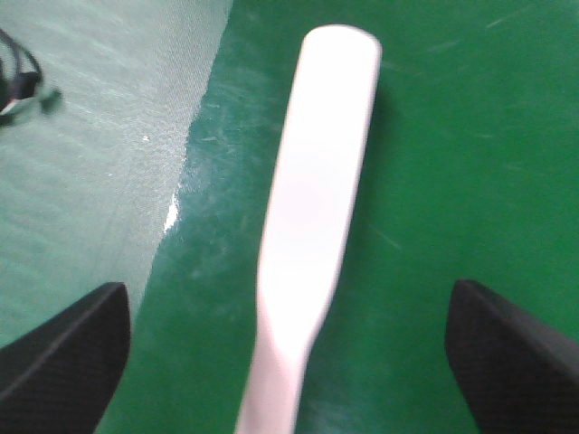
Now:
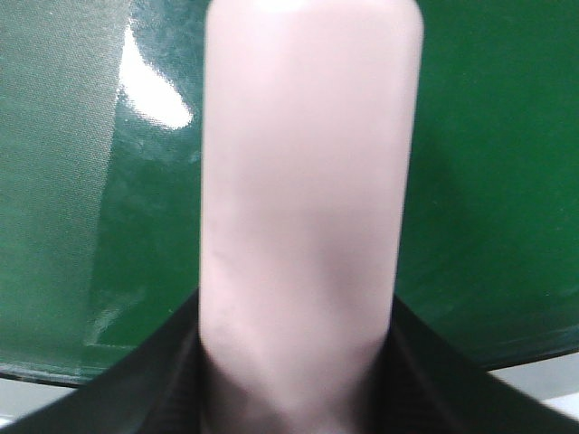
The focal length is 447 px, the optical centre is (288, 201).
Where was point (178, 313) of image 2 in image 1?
on the gripper
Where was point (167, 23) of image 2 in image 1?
[214, 192]
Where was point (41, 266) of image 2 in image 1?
hidden
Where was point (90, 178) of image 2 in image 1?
hidden
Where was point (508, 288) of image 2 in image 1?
out of view
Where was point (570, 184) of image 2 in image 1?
out of view
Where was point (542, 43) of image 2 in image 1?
[552, 230]
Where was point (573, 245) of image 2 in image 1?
out of view
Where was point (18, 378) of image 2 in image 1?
out of view
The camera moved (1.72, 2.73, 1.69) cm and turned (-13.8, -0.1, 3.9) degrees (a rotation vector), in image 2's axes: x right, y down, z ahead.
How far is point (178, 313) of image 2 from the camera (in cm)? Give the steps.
Same point in image 1: it moves with the camera, so can't triangulate
Estimated depth: about 10.1 cm
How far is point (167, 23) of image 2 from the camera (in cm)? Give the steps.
Same point in image 1: (214, 192)
Lens distortion: small
With the camera's turn undone = (214, 192) rotated by (13.8, 0.1, -3.9) degrees = (208, 87)
Parallax in y = 87 - 23 = 64 px
Pixels from centre = 87 - 201 = -114 px
Depth = (focal length * move down - pixels from centre * move ahead) / parallax = (447 * 2.73 - (-114) * 1.69) / 64 = (1220.31 - (-192.66)) / 64 = 1412.97 / 64 = 22.1 cm
